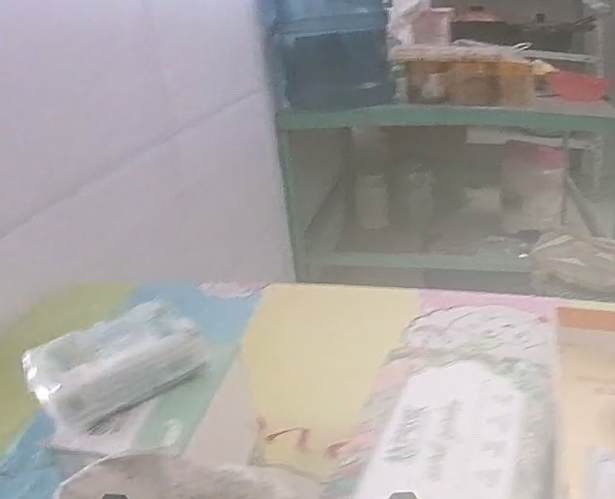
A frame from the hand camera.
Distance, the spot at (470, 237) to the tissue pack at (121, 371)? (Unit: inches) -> roughly 61.4 inches
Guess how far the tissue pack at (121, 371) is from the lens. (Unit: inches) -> roughly 9.2 inches
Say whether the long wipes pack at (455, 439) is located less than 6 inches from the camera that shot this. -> no
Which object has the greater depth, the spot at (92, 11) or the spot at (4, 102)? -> the spot at (92, 11)
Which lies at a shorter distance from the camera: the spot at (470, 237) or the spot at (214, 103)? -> the spot at (214, 103)
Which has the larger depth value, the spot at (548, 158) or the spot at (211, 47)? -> the spot at (548, 158)
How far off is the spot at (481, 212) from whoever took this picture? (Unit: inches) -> roughly 77.8 inches
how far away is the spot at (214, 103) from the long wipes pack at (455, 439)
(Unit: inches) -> roughly 34.6 inches
